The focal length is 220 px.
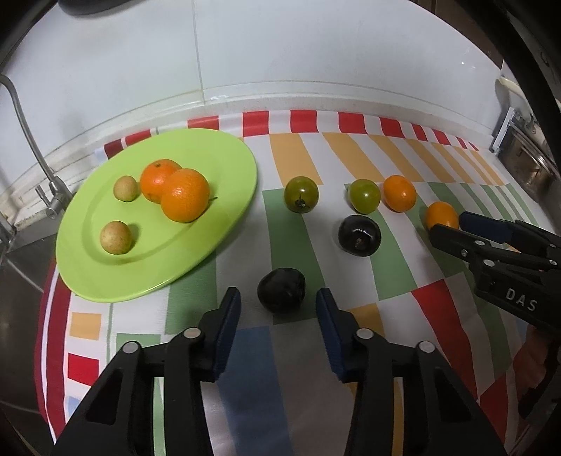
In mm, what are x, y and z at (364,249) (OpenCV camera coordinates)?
(57, 7, 134)

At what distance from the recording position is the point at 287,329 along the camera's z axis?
116 mm

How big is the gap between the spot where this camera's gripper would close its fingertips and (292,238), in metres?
0.04

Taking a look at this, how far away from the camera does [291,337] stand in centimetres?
11.3

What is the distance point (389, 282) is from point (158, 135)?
292mm

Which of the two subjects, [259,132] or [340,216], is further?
[259,132]

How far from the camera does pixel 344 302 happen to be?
0.412ft

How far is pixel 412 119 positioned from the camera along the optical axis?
0.28 meters

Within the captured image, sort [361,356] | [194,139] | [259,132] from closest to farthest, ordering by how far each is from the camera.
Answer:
[361,356]
[194,139]
[259,132]

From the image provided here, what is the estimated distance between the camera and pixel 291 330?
116 mm

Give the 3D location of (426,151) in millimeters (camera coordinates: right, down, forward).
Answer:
(229, -134, 255)

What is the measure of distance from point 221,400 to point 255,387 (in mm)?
21

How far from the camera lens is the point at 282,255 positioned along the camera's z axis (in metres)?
0.15

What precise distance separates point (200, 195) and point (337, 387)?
14.8 cm

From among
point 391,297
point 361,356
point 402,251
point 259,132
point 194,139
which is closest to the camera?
point 361,356

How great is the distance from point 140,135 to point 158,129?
27 millimetres

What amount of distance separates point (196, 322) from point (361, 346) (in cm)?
9.4

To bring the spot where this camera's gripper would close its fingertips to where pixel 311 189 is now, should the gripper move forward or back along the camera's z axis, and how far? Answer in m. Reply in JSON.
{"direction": "forward", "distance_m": 0.024}

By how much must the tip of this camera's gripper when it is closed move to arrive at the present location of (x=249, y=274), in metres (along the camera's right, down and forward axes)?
(-0.018, -0.011, 0.007)

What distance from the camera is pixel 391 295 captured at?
127mm

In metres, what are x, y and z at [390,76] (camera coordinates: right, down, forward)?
(0.175, -0.251, 0.230)

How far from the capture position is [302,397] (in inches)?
3.62

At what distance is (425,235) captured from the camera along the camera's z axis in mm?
158

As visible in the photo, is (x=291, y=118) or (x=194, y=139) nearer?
(x=194, y=139)

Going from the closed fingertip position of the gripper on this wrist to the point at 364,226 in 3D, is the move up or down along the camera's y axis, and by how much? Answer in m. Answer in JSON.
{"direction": "up", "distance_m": 0.042}

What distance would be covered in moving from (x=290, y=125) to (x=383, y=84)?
0.17 m

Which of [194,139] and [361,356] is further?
[194,139]
